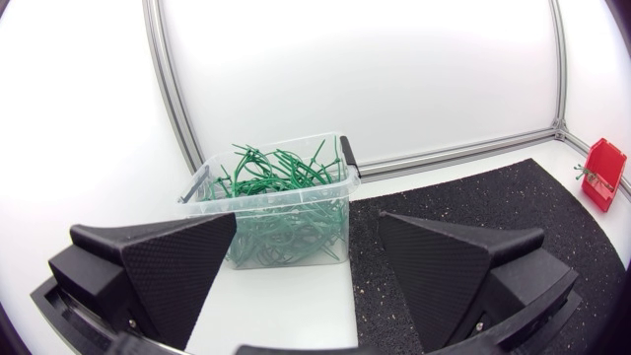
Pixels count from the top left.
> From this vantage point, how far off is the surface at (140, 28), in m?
0.36m
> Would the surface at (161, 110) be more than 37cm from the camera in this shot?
yes
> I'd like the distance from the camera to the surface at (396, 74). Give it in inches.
19in
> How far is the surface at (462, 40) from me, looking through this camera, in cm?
41cm
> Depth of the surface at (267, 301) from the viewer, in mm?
306mm
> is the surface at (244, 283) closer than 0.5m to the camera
yes
